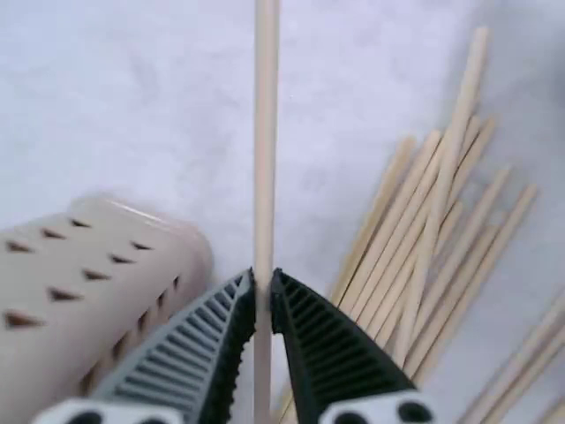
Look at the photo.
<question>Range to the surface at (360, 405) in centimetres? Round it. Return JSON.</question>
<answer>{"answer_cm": 7}</answer>
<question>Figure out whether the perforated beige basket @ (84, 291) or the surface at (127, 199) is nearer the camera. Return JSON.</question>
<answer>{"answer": "perforated beige basket @ (84, 291)"}</answer>
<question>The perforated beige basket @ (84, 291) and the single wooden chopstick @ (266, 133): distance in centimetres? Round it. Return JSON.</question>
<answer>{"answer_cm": 7}</answer>
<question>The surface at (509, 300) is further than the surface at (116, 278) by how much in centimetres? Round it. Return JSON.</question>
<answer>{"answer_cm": 5}</answer>
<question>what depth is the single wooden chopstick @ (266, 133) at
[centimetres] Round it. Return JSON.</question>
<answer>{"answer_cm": 12}</answer>
